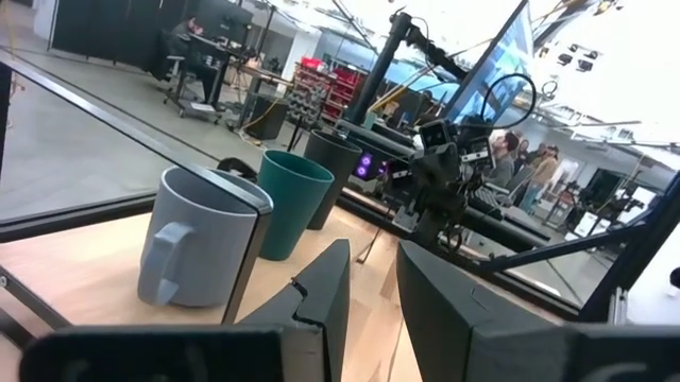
From the tips of the fingers, how far forward along the approach axis is the dark teal tapered cup? Roughly is fine. Reply in plain English.
Answer: Roughly 244 mm ahead of the tips.
What's the left-right separation from the fingertips to the dark teal tapered cup? Roughly is fine. Reply in plain English.
Answer: Maybe 60 mm to the left.
